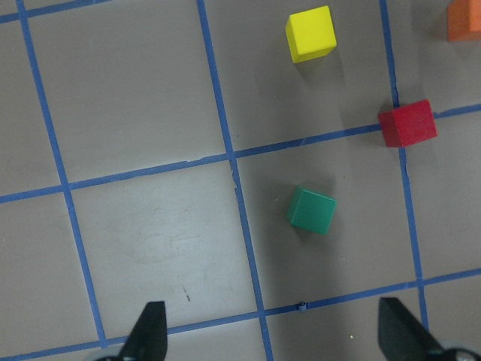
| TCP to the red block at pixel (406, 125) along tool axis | 29 centimetres |
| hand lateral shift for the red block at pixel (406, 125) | 19 centimetres right |
